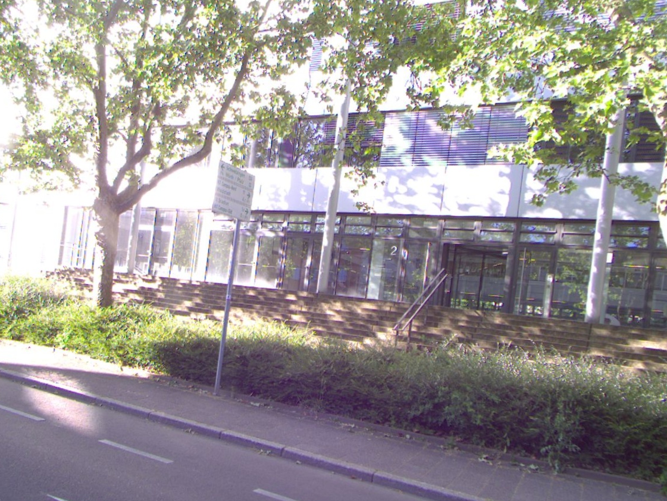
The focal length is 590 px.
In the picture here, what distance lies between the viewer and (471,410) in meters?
7.78

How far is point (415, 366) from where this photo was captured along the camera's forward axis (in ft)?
30.1

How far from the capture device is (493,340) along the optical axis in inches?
597

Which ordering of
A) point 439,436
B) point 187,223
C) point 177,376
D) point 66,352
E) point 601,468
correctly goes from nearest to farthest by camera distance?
point 601,468
point 439,436
point 177,376
point 66,352
point 187,223

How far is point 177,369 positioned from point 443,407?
14.9ft

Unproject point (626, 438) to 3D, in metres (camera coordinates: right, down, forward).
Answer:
(3.33, 2.10, 7.19)

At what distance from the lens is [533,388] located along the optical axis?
7918 millimetres

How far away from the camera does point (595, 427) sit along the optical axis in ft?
24.2

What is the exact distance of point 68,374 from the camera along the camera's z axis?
9.31m

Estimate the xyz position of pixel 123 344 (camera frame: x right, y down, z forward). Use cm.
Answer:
(-389, 167, 1037)

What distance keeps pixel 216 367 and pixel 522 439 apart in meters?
4.71

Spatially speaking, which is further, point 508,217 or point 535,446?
point 508,217

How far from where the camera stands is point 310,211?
23.7 m

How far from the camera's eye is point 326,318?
16960 millimetres

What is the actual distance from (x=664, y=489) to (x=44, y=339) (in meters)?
10.5

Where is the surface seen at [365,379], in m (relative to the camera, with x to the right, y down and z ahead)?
(0.45, 1.85, 8.81)

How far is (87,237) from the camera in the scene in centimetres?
2881

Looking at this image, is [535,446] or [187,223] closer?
[535,446]

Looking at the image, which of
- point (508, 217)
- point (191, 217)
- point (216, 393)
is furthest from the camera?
point (191, 217)

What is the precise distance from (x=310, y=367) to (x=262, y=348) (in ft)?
3.16

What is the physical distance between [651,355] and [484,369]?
7140 mm

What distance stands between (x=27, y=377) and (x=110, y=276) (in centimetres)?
332
